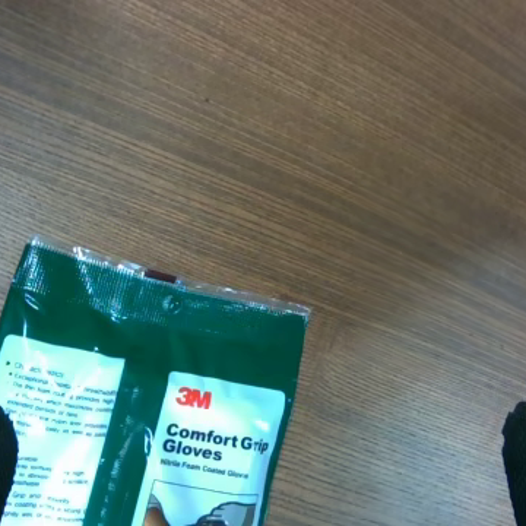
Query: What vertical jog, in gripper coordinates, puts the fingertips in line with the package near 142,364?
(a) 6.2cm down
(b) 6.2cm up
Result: a
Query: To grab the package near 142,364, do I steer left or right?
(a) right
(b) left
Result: b
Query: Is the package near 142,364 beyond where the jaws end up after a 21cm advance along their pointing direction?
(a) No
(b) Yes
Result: a
